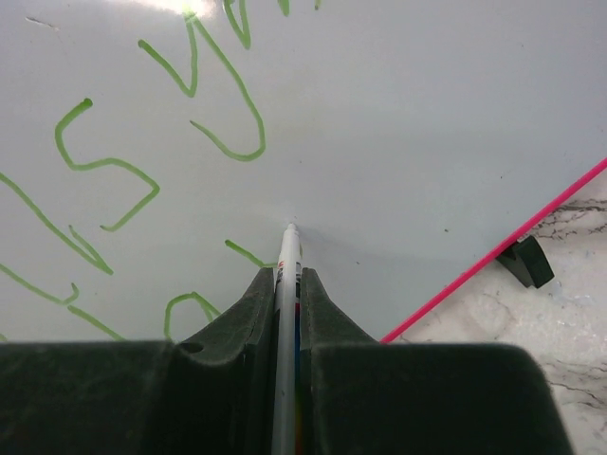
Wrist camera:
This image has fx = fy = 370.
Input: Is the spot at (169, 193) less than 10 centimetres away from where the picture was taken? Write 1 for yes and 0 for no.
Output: 0
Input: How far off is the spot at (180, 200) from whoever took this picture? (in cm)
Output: 19 centimetres.
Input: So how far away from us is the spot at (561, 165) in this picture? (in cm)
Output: 22 centimetres.
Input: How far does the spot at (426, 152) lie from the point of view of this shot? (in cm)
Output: 21 centimetres.
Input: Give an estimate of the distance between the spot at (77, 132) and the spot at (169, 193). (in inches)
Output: 2 inches.
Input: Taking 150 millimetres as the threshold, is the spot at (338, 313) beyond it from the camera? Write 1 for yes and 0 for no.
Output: 0
